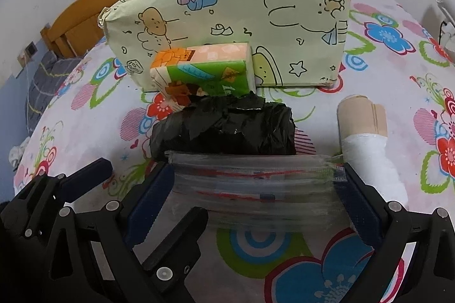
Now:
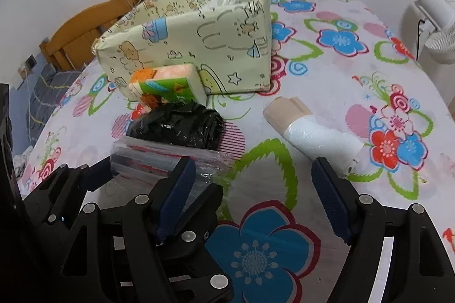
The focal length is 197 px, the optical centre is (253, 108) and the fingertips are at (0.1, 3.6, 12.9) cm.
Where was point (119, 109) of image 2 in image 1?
[130, 102]
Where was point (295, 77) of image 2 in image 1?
[356, 72]
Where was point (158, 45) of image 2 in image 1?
[199, 14]
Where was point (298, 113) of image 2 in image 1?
[378, 115]
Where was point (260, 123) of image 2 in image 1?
[329, 125]
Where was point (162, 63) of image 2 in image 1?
[201, 41]
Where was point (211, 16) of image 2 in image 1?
out of view
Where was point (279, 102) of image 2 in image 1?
[361, 102]
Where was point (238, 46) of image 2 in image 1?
[314, 28]
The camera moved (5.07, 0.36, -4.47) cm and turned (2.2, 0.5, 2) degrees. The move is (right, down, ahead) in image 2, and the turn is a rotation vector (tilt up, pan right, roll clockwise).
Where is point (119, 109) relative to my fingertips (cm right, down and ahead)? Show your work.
In image 1: (130, 102)
Lens distortion: too large to triangulate
Depth ≈ 22.8 cm
Right of the camera ≈ -18.7 cm
Down from the camera ≈ 0.1 cm
Offset = (right, down, depth) − fingertips = (-18.7, 0.1, 22.8) − (0.1, 3.6, 12.9) = (-18.8, -3.5, 9.9) cm
If I closed now, would that point be between the fingertips? no
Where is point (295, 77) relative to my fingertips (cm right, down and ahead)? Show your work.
In image 1: (356, 72)
Lens distortion: too large to triangulate
Depth ≈ 22.0 cm
Right of the camera ≈ 4.8 cm
Down from the camera ≈ -3.6 cm
Offset = (right, down, depth) − fingertips = (4.8, -3.6, 22.0) − (0.1, 3.6, 12.9) = (4.7, -7.2, 9.1) cm
If I closed now, would that point be between the fingertips? no
